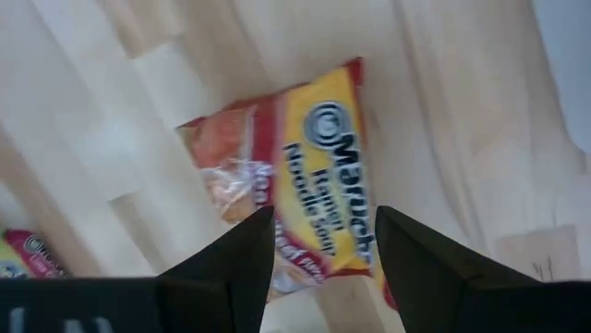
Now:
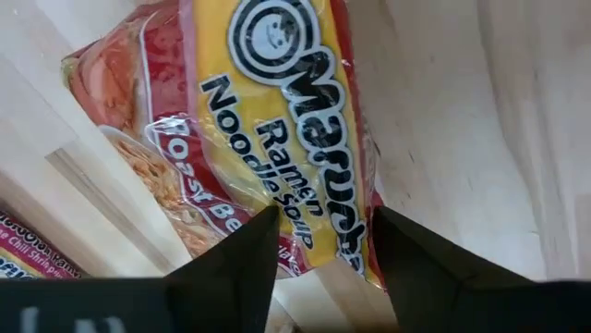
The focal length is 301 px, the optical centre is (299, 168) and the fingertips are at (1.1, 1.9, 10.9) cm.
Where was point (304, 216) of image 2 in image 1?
[330, 232]
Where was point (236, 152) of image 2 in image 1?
[296, 187]
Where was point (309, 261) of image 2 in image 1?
[332, 265]
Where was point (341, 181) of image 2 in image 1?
[359, 205]
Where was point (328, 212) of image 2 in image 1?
[349, 226]
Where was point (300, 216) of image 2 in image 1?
[327, 234]
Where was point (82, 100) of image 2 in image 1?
[196, 152]
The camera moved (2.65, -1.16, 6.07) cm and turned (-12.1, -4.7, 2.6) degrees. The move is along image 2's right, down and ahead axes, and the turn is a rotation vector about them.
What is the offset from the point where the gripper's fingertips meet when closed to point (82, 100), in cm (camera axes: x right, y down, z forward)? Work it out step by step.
In image 1: (196, 152)
Lens distortion: small
Without the rotation = (196, 152) rotated by (12.1, 4.7, -2.6) degrees = (218, 92)
Shift in x = 218 - 82 = 136 px
Pixels from centre = 218 - 299 = -81 px
Depth = (focal length * move right - pixels from centre * move ahead) / shift = (301 * 2.65 - (-81) * 6.07) / 136 = (797.65 - (-491.67)) / 136 = 1289.32 / 136 = 9.5 cm
Right of the camera = (x - centre x) * depth / focal length = (82 - 299) * 9.5 / 301 = -6.8 cm
Down from the camera = (y - centre y) * depth / focal length = (100 - 168) * 9.5 / 301 = -2.1 cm
From the fingertips = (right, down, depth) - fingertips = (-6.8, -2.1, 9.5) - (1.1, 1.9, 10.9) = (-7.9, -4.0, -1.4) cm
Would closing now pinch that exact spot? no
